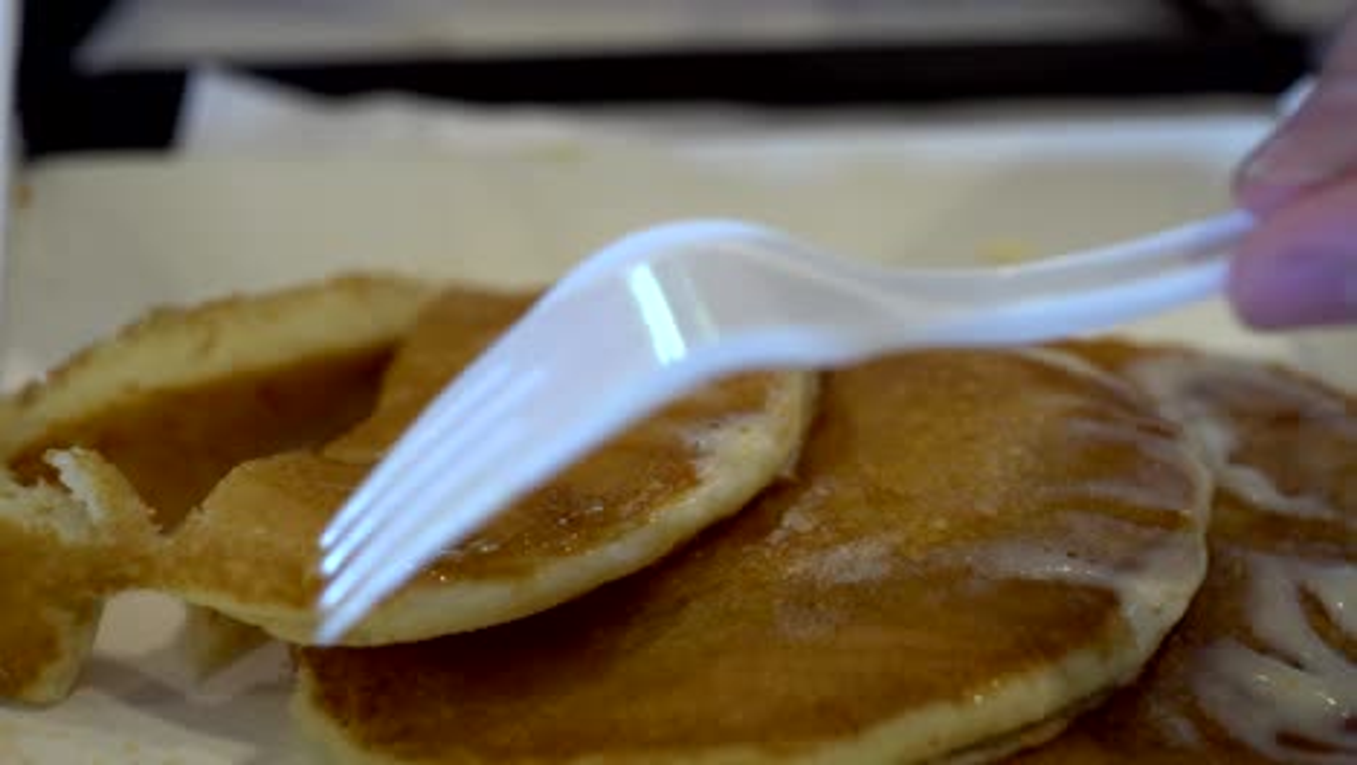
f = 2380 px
The distance of the fork tine at [418, 540] from the white plastic fork at [691, 343] is about 3.8 centimetres.
The camera sees the fork tine at [418, 540] at a depth of 26.8 centimetres.
The photo places the golden brown pancake at [523, 540] at a depth of 29.1 centimetres.
